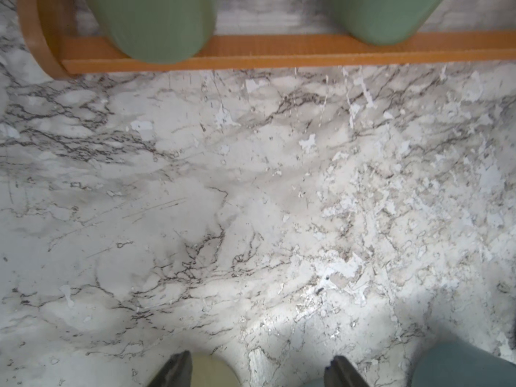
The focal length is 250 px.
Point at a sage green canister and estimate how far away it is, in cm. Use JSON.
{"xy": [160, 31], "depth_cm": 13.1}
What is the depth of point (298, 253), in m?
0.193
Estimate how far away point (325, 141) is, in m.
0.197
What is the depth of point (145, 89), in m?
0.180
